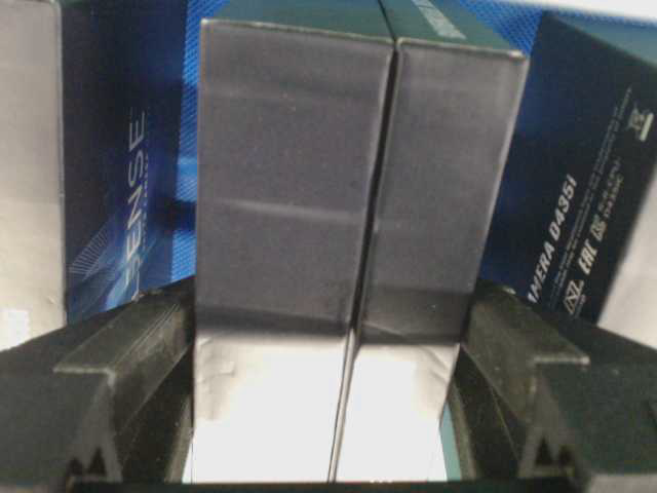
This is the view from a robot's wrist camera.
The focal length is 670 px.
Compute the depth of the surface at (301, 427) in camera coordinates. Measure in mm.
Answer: 138 millimeters
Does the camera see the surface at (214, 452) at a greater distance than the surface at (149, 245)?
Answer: no
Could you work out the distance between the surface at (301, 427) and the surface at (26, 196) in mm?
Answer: 70 millimeters
